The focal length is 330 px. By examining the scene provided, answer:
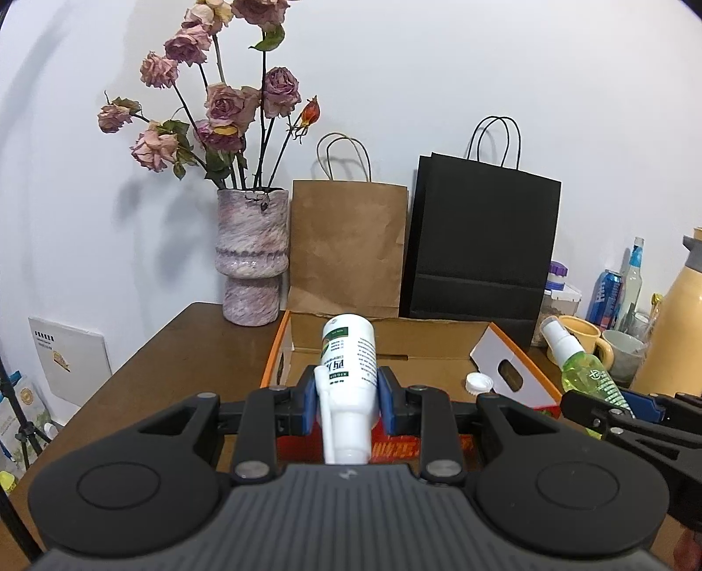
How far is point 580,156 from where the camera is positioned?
0.549 metres

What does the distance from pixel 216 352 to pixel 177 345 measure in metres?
0.074

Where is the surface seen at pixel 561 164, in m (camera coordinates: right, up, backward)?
(0.459, 0.279, -0.560)

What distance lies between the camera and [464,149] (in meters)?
0.565

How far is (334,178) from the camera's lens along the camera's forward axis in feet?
1.952

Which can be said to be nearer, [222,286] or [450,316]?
[450,316]

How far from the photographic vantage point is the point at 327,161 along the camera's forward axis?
22.98 inches

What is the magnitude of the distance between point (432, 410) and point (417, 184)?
0.529 m

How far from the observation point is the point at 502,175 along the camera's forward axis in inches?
18.90

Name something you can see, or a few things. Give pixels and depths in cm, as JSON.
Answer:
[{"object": "open orange cardboard box", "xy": [272, 360], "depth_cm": 34.3}, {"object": "white bottle", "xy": [349, 352], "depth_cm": 14.6}]

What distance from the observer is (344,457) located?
0.376ft

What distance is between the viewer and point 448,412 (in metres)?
0.086

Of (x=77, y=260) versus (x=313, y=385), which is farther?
(x=77, y=260)

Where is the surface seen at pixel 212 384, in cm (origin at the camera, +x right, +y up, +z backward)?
(-18.3, -12.1, -39.8)

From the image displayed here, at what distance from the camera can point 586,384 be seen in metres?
0.160

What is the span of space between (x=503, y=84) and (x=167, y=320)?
3.006 feet

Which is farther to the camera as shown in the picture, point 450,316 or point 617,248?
point 617,248

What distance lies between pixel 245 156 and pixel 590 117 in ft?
2.520
